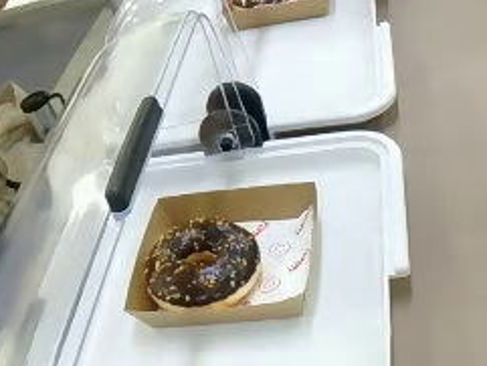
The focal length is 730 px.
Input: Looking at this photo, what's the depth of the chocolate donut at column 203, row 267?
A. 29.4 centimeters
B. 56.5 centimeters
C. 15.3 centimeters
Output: B
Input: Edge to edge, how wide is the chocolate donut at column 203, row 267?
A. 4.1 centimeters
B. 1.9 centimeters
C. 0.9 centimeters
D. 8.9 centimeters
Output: D
